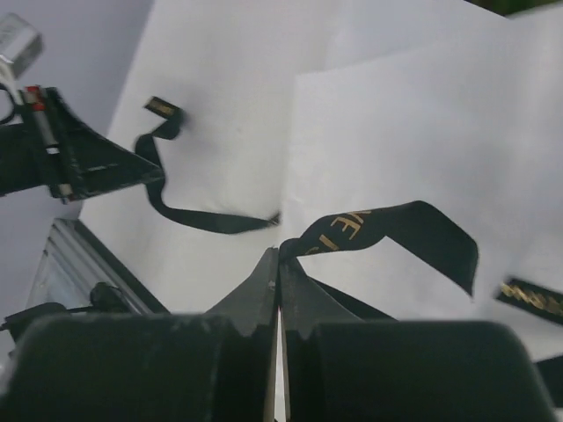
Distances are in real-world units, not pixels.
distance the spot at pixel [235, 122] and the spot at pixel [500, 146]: 11.7 in
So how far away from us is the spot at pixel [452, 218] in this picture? 11.7 in
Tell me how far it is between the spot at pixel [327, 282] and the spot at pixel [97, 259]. 17.1 in
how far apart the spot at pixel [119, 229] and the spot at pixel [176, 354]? 23.2 in
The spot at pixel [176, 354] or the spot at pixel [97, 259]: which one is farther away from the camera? the spot at pixel [97, 259]
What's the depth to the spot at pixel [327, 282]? 13.9 in
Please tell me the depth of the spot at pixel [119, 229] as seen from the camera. 22.1 in
